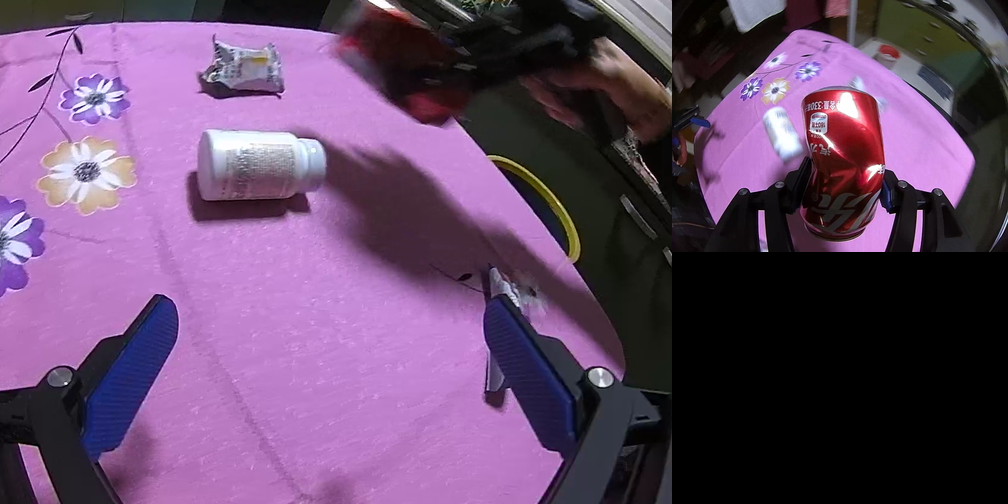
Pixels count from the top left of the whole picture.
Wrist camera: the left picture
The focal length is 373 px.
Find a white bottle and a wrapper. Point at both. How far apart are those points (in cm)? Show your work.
White bottle: at (260, 166), depth ≈ 23.6 cm
Wrapper: at (244, 73), depth ≈ 33.4 cm
Gap across the image ≈ 10.4 cm
Depth gap = 33.4 − 23.6 = 9.8 cm
Total distance = √(gap across the image² + depth gap²) = √(10.4² + 9.8²) = 14.3 cm
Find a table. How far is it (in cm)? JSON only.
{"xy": [333, 344], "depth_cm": 20.9}
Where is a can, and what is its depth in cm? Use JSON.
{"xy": [396, 66], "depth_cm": 26.3}
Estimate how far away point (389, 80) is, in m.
0.265
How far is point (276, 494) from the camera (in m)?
0.136
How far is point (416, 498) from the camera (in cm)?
15.3
